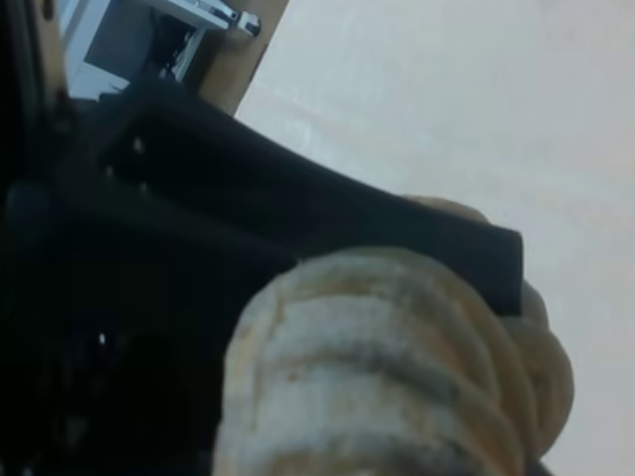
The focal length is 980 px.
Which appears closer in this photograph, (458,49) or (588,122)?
(588,122)

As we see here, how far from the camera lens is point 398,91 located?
1.952 ft

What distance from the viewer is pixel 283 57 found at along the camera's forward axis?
2.536ft

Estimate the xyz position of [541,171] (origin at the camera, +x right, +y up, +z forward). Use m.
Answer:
(0.104, 0.031, 0.453)

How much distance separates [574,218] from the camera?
422mm

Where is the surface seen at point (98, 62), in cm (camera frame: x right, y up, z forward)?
(-81.2, 65.0, 364.7)

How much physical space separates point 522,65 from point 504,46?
0.024 m

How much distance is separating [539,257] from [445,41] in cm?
18.7

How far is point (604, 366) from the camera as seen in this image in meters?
0.378

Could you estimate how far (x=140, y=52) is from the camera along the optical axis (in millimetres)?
3695

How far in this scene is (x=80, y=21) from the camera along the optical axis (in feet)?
11.799

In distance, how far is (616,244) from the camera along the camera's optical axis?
396 millimetres

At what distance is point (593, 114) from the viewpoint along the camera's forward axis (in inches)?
17.19

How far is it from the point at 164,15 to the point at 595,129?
344.0 centimetres

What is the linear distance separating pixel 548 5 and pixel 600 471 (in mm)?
245

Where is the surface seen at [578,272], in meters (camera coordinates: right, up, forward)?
(0.109, -0.014, 0.408)

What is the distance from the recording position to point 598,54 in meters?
0.449

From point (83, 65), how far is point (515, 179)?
3.356 metres

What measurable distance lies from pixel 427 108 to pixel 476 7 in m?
0.062
